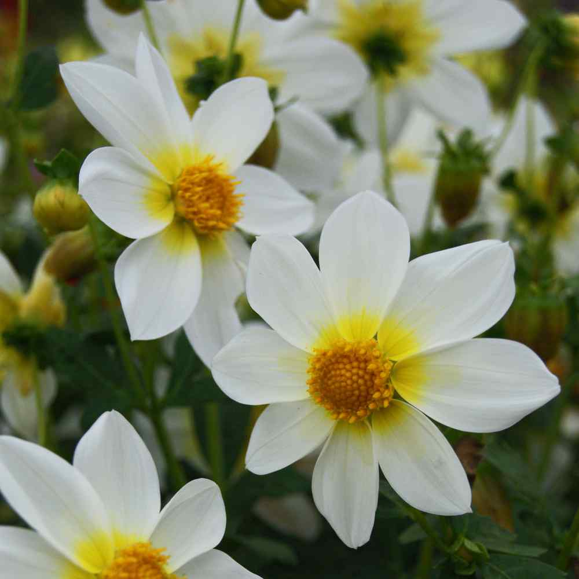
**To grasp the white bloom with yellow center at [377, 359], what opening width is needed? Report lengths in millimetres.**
80

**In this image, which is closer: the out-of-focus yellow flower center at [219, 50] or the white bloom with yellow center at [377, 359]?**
white bloom with yellow center

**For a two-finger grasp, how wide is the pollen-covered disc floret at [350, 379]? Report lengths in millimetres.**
20

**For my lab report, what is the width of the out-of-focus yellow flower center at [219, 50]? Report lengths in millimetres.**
38

